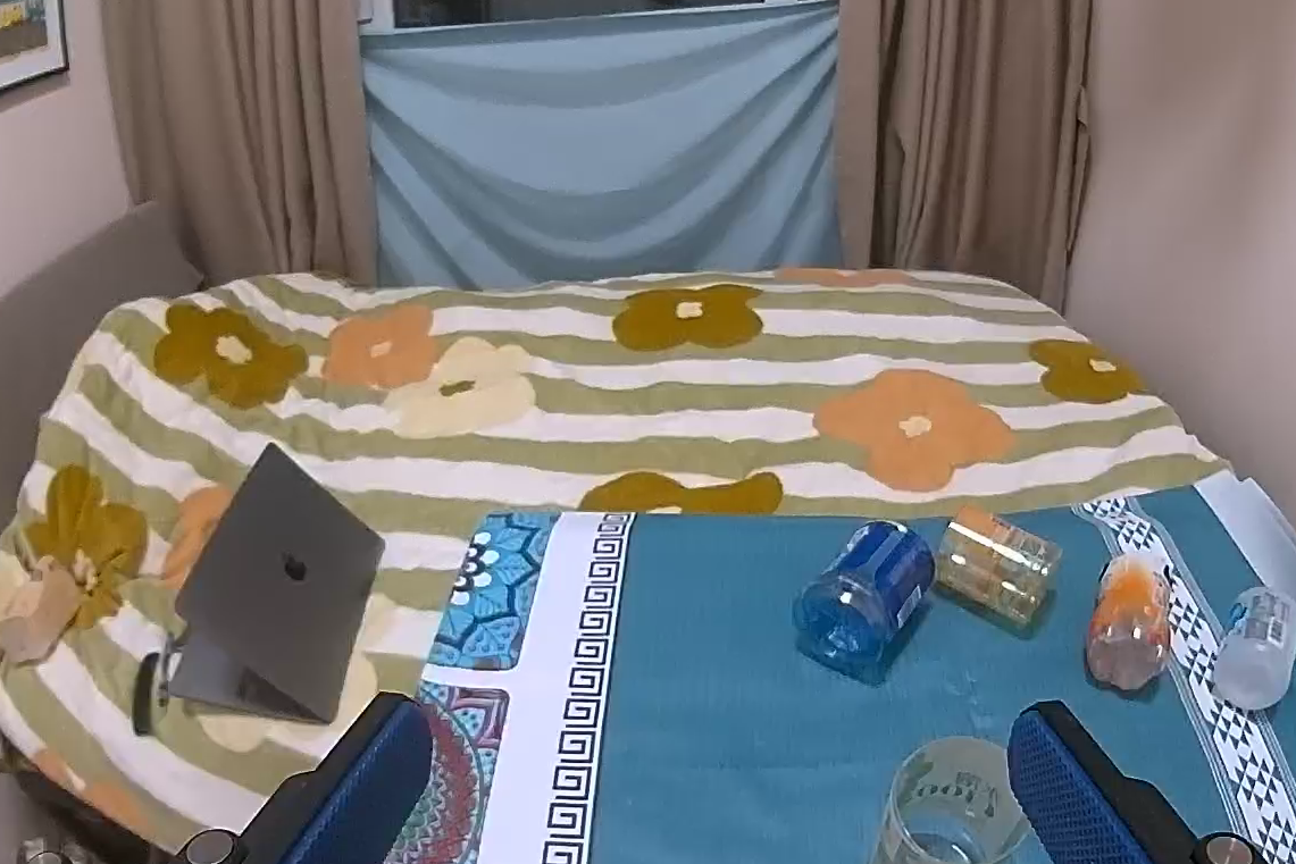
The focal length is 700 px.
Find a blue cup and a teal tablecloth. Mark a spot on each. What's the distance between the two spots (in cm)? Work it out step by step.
Blue cup: at (863, 593), depth ≈ 40.9 cm
Teal tablecloth: at (730, 831), depth ≈ 35.4 cm
Gap in the image plane ≈ 14.9 cm
Depth gap = 40.9 - 35.4 = 5.5 cm
Distance = √(gap in the image plane² + depth gap²) = √(14.9² + 5.5²) = 15.9 cm
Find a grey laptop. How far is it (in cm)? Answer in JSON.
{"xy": [276, 604], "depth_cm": 61.9}
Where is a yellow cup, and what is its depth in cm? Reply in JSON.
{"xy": [997, 567], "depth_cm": 43.9}
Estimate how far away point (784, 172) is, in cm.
150.7
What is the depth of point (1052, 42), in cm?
115.4
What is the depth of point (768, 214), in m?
1.571
